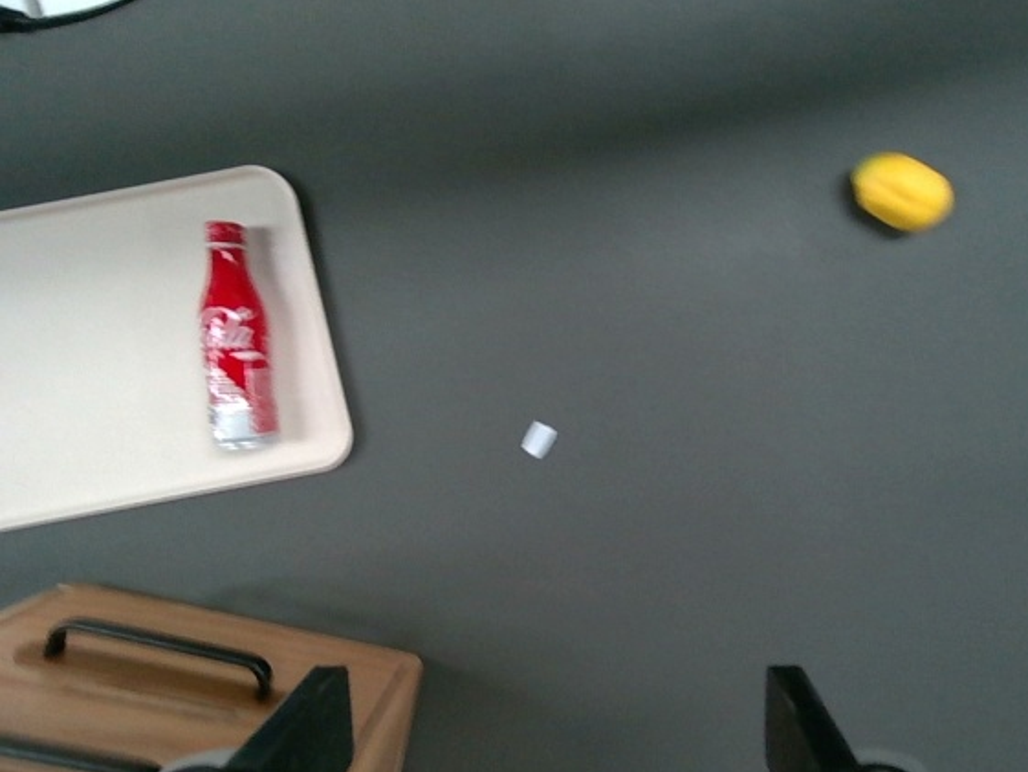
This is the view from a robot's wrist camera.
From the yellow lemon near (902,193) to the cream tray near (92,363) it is 72.5cm.
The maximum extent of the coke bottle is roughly 19.3cm.
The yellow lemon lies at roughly 59.5cm from the camera.
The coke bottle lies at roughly 59.2cm from the camera.
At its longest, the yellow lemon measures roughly 9.0cm.
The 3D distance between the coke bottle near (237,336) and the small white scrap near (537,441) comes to 27.1cm.
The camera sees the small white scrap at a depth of 64.9cm.
